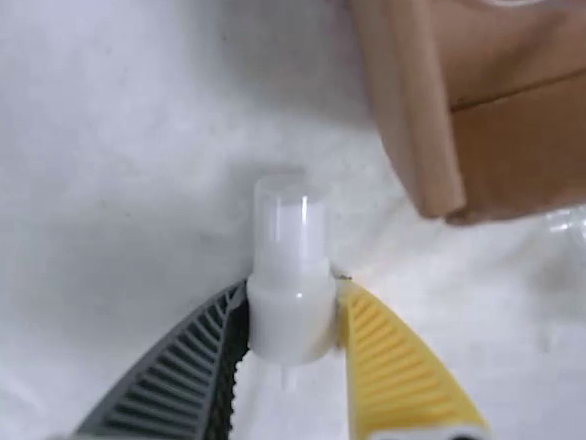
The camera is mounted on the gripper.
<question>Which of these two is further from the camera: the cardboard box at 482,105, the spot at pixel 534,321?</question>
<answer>It's the spot at pixel 534,321.</answer>
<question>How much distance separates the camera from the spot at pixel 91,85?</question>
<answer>4.2 inches.</answer>
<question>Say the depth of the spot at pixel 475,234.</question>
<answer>That's 4.7 inches.</answer>
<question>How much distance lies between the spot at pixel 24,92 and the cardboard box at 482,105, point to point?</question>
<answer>Somewhere around 4.1 inches.</answer>
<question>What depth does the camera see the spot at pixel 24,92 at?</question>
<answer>Depth: 4.2 inches.</answer>
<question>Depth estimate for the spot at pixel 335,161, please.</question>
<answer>Around 4.4 inches.</answer>
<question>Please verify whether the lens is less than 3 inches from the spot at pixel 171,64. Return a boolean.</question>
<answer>false</answer>
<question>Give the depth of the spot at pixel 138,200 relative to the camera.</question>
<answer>It's 4.6 inches away.</answer>
